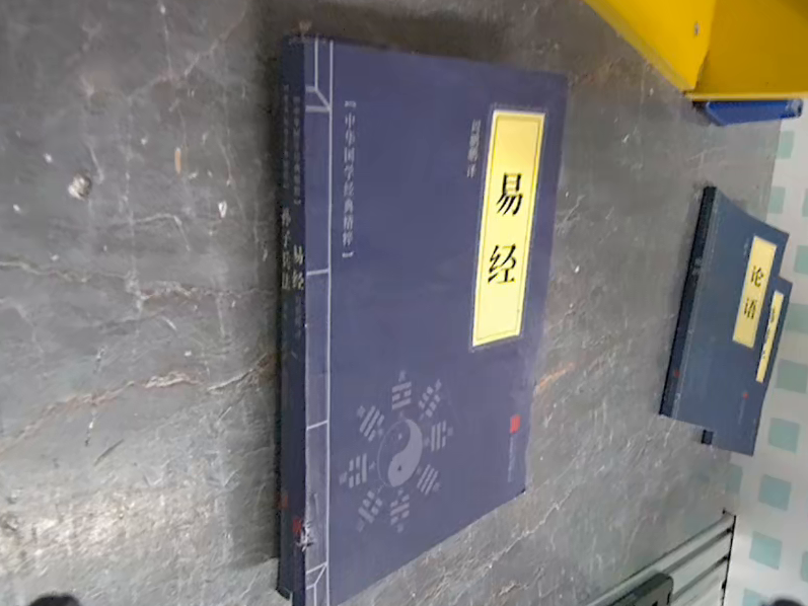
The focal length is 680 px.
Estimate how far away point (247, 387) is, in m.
0.240
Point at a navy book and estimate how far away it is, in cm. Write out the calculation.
Pixel: (419, 143)
Endpoints: (405, 564), (424, 56)
Size in the image = sqrt((424 - 405)^2 + (564 - 56)^2) = 508 px
Actual size ≈ 18.5 cm
Distance = focal length * actual size / size in the image = 680 * 18.5 / 508 = 24.8 cm
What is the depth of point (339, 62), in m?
0.218
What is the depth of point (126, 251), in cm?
20.1
